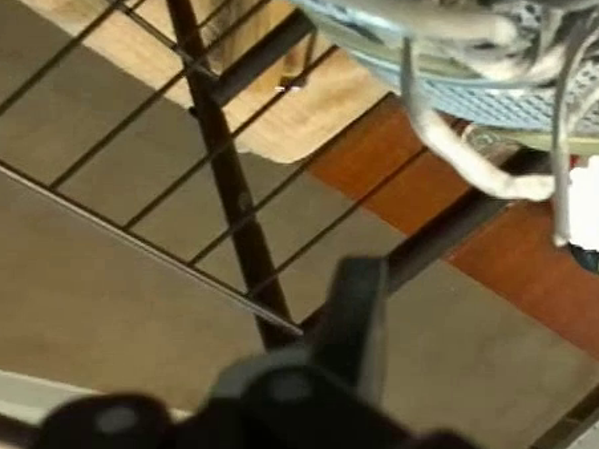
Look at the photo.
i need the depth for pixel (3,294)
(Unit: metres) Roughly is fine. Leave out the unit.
1.8
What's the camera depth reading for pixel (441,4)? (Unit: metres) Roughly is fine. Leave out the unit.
0.2
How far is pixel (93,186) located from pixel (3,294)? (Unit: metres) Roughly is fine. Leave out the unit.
0.3
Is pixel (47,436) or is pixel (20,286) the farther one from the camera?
pixel (20,286)
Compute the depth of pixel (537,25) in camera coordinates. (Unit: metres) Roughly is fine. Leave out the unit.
0.2
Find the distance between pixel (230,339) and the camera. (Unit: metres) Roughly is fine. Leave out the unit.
2.1
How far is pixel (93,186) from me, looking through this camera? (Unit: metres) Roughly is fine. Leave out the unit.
1.7
